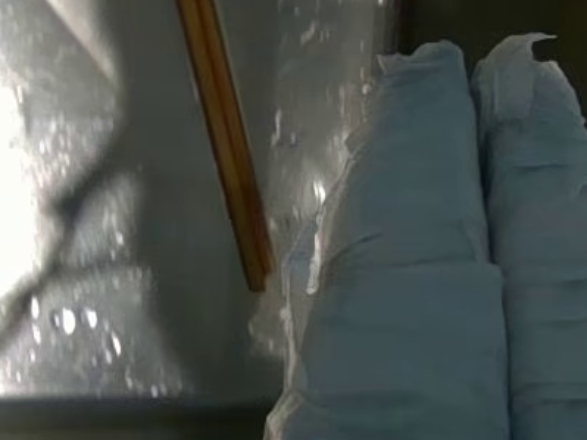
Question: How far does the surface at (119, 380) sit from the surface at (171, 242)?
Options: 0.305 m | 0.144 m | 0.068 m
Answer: 0.068 m

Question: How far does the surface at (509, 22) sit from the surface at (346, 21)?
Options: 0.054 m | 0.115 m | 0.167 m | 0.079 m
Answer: 0.115 m

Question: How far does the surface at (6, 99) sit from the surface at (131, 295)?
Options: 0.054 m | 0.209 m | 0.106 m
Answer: 0.106 m

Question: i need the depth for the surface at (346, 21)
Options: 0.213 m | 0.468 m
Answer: 0.468 m

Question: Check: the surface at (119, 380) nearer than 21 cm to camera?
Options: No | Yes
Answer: No

